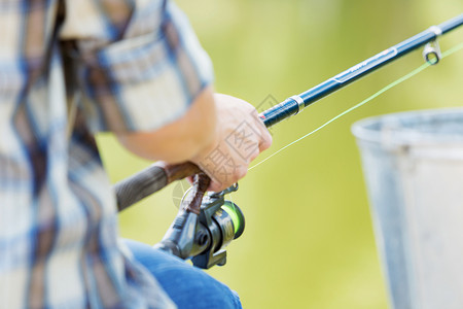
object width the rod grip at pixel (150,181) - 3 cm
